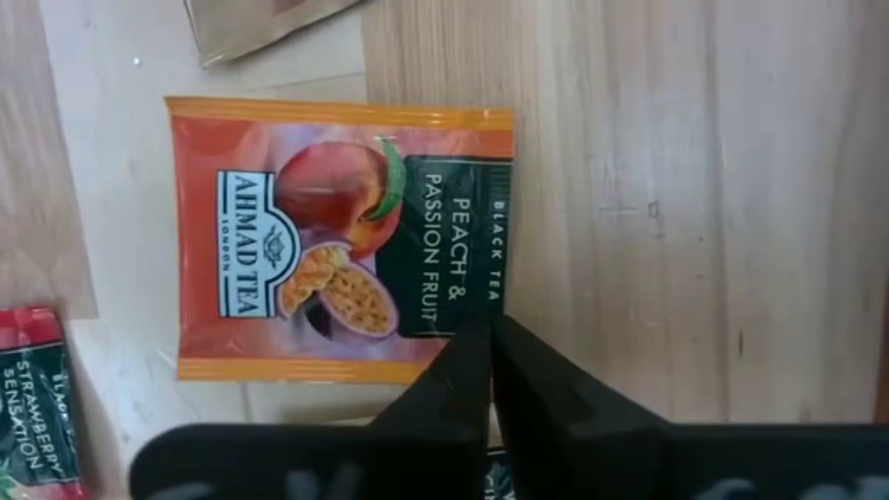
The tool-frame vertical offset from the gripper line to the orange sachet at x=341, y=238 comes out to 1 in up.
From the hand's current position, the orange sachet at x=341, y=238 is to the left.
